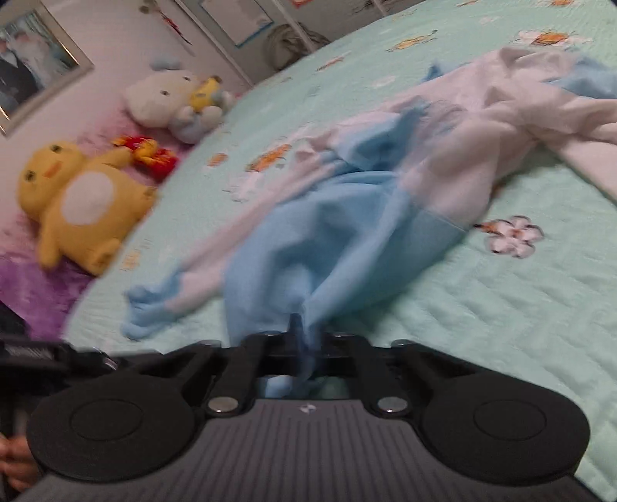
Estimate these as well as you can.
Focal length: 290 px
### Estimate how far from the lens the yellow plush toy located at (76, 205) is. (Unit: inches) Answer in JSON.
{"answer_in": 28.9}

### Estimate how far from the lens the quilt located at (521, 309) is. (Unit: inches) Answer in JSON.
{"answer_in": 4.9}

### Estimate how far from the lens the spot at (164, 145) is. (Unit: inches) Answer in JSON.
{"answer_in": 51.2}

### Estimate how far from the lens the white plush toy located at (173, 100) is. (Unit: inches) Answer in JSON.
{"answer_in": 46.3}

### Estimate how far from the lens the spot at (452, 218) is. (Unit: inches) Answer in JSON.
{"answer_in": 6.7}

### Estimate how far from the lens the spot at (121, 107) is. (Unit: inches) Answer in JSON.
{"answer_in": 45.2}

